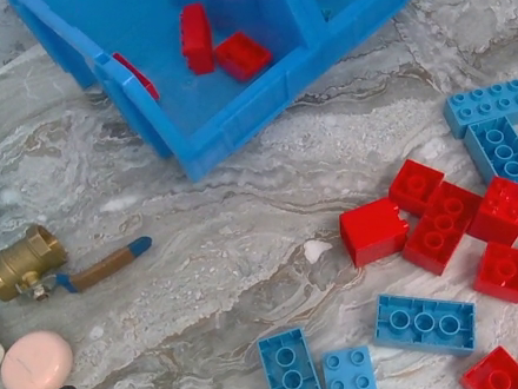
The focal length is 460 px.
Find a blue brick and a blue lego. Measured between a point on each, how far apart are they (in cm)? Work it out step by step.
Blue brick: pixel (347, 368), depth ≈ 30.0 cm
Blue lego: pixel (439, 327), depth ≈ 30.2 cm
Offset across the image ≈ 6.6 cm
Depth offset = 30.2 − 30.0 = 0.2 cm
Straight-line distance = √(offset across the image² + depth offset²) = √(6.6² + 0.2²) = 6.6 cm
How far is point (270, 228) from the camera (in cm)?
37.4
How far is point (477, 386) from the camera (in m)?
0.288
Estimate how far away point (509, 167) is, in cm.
35.1
